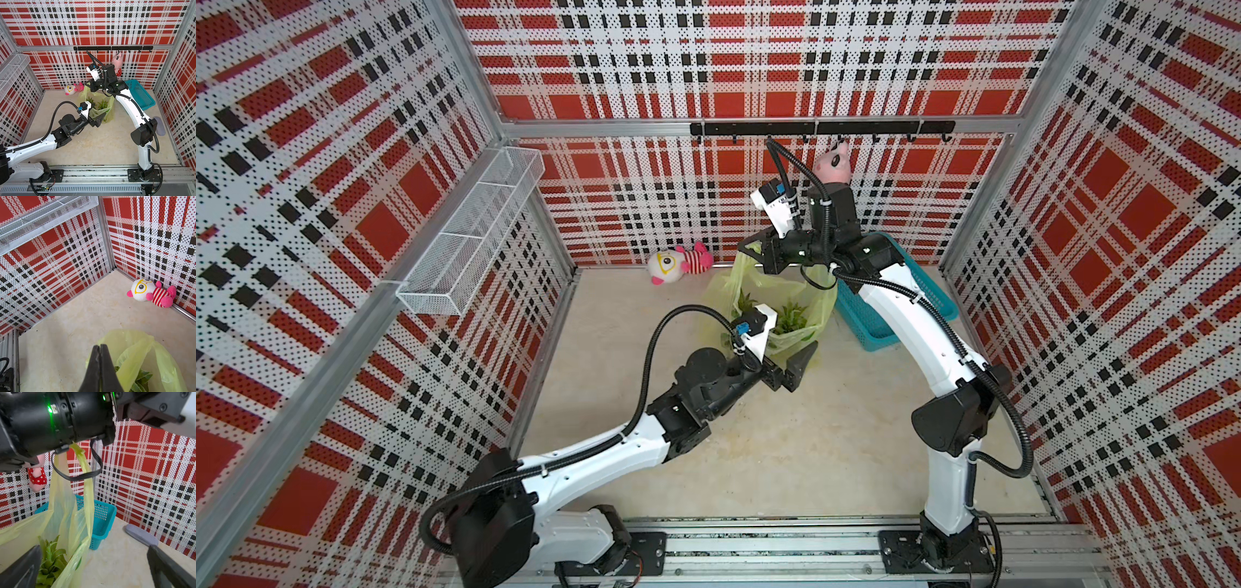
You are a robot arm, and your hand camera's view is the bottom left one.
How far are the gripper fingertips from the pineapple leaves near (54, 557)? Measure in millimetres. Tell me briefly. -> Measured from the fingertips, the pineapple leaves near (54, 557) is 182 millimetres away.
